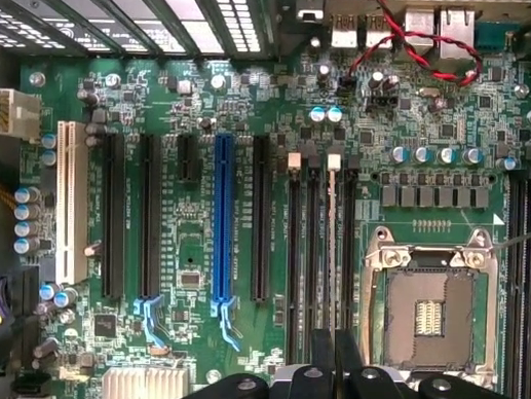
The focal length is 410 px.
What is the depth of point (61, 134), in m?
0.209
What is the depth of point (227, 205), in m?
0.217
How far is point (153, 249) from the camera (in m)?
0.224
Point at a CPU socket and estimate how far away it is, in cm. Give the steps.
Location: (425, 310)
Endpoints: (359, 302), (496, 306)
Size in pixels = sqrt((496 - 359)**2 + (306 - 302)**2) = 137 px
Real size ~ 7.8 cm
Depth = focal length * real size / size in pixels = 410 * 7.8 / 137 = 23.3 cm
